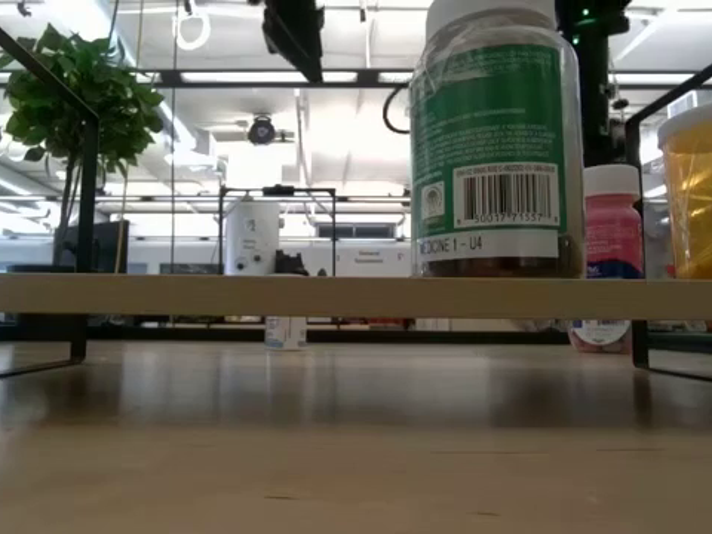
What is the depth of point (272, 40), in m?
0.450
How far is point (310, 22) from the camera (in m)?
0.380
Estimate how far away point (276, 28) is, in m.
0.443
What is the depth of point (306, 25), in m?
0.380
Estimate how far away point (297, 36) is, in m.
0.381
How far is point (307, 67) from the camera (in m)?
0.432
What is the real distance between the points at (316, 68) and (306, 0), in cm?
6.3
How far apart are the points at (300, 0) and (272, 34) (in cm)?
7.0
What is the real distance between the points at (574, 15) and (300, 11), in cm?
33.5
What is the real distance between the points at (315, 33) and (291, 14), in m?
0.023
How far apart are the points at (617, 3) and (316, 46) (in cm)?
36.9
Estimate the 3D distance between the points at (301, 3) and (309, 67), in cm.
6.1
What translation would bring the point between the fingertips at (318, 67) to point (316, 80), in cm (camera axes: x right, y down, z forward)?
-0.1, 0.3, 2.1
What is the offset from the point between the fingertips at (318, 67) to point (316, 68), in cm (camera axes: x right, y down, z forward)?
-0.1, -0.8, 2.2
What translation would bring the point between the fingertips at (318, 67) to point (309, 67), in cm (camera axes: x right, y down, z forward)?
-0.8, -0.9, 2.3
